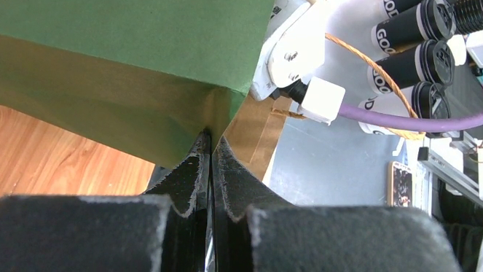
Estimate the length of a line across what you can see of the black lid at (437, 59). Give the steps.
Physical size ≈ 7.1 cm
Edges: (437, 41), (437, 83)
Apparent size = 83 − 41 = 42 px
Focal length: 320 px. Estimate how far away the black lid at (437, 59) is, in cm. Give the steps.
Depth = focal length × physical size ÷ apparent size = 320 × 7.1 ÷ 42 = 54.1 cm
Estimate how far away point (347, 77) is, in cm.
57.6
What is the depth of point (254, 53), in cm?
9.3
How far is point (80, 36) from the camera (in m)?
0.11
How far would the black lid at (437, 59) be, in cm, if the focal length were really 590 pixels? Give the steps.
Depth = focal length × physical size ÷ apparent size = 590 × 7.1 ÷ 42 = 99.7 cm
